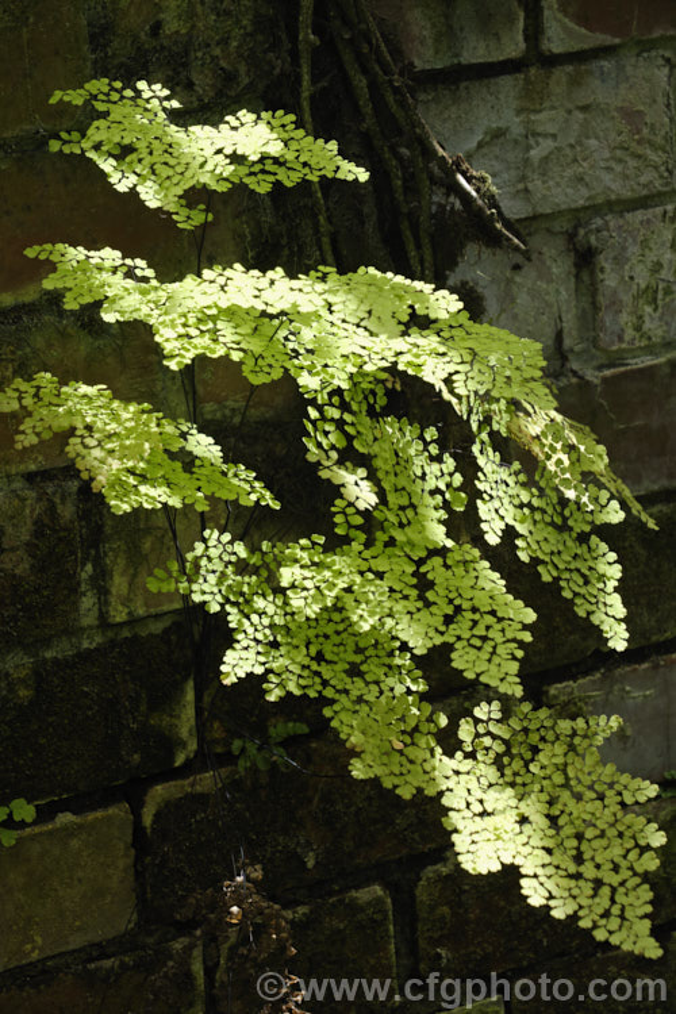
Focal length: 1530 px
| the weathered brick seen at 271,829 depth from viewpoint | 107.6 cm |
